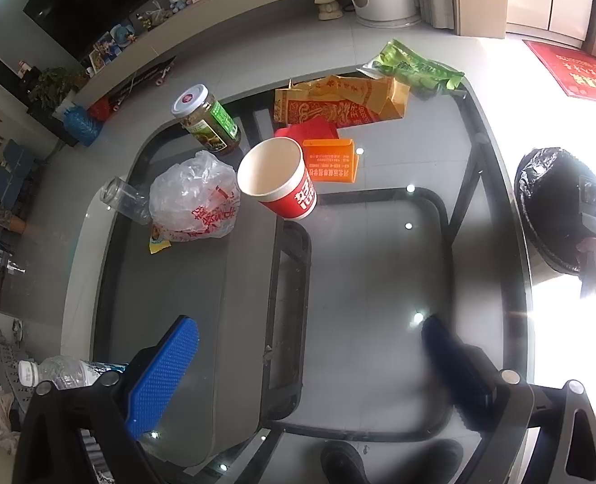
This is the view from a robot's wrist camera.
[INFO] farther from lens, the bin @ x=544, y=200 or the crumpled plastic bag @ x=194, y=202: The bin
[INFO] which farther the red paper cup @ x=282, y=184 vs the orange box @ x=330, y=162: The orange box
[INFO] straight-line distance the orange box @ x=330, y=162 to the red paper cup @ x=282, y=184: 3.5 inches
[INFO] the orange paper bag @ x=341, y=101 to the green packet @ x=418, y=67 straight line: 6.1 inches
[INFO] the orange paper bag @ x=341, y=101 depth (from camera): 13.3 inches
